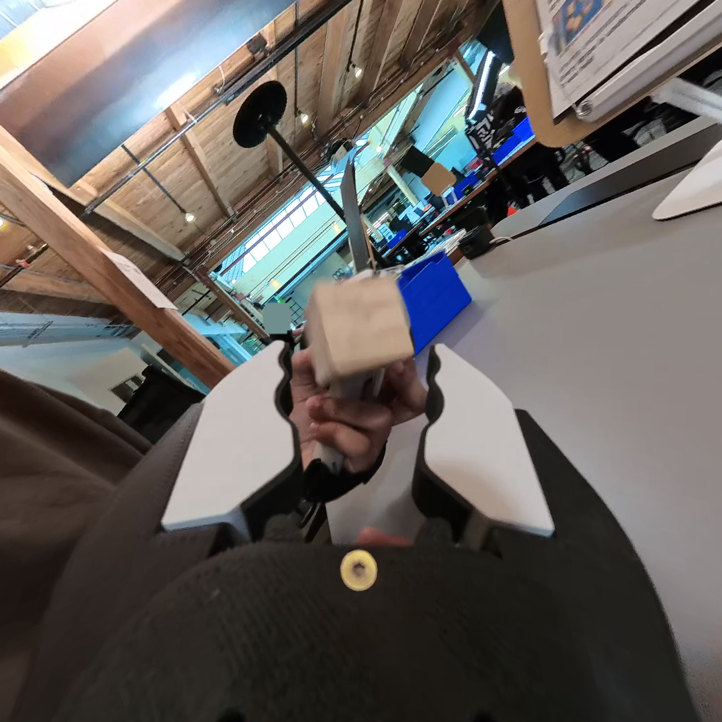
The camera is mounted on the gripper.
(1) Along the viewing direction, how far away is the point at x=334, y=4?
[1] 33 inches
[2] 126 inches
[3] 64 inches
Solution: 2
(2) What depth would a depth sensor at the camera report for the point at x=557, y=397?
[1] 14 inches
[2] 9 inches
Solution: 2
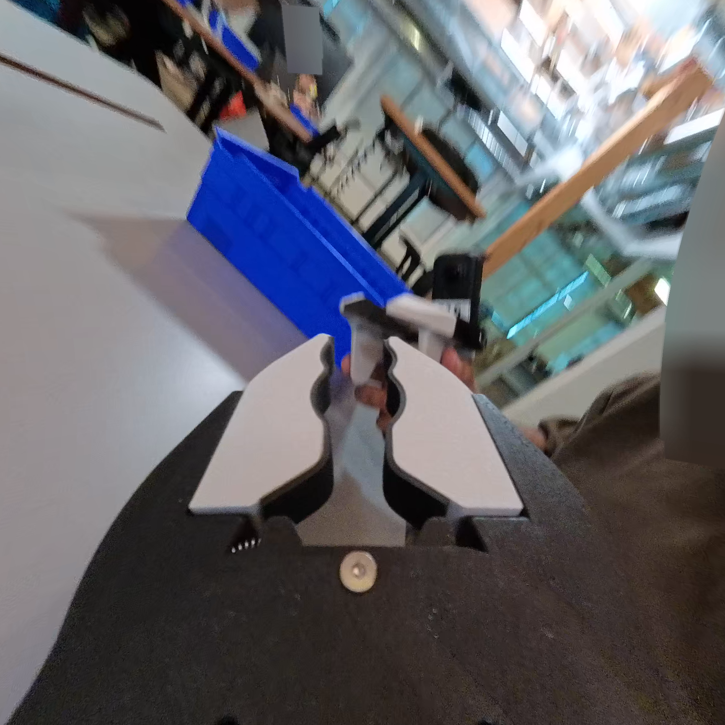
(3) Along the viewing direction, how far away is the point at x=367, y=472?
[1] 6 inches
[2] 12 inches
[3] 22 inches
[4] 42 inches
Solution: 2
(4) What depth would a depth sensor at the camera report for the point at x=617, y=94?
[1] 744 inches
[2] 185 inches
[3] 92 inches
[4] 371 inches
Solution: 3
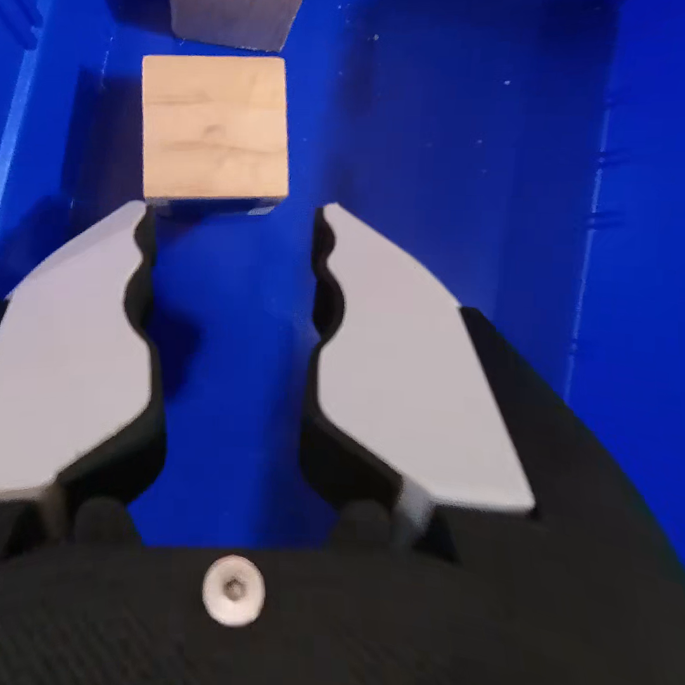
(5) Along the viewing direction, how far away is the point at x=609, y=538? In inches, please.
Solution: 3 inches
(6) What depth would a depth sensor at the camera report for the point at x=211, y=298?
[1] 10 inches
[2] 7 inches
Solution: 2
